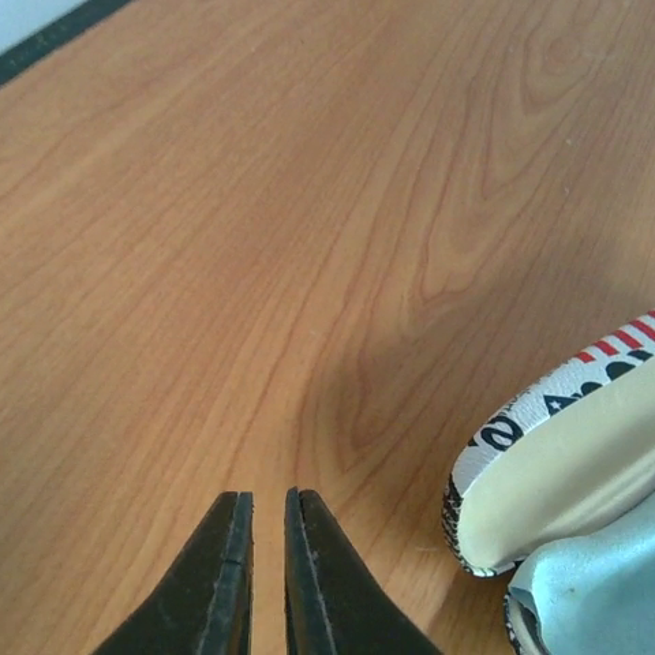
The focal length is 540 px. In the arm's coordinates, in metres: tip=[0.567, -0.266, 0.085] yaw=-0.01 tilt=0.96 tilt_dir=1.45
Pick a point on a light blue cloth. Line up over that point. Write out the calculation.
Light blue cloth: at (617, 590)
Going straight down, the gripper lands at: (234, 564)
Error right in the image ≈ 0.109 m
Error up in the image ≈ -0.007 m
Image right, in the arm's axes = (cos(yaw), sin(yaw)) = (cos(-0.01), sin(-0.01)) = (1.000, -0.010)
Image up, in the arm's axes = (-sin(yaw), cos(yaw)) = (0.010, 1.000)
Move = error right * image right + error up * image up = 0.109 * (1.000, -0.010) + (-0.007) * (0.010, 1.000) = (0.109, -0.008) m
Goal = tip + move = (0.567, -0.266) + (0.109, -0.008) = (0.676, -0.274) m
Length of the move = sqrt(0.109^2 + (-0.008)^2) = 0.109 m
Lined up to begin with (within 0.02 m)? 0.109 >= 0.02, so no
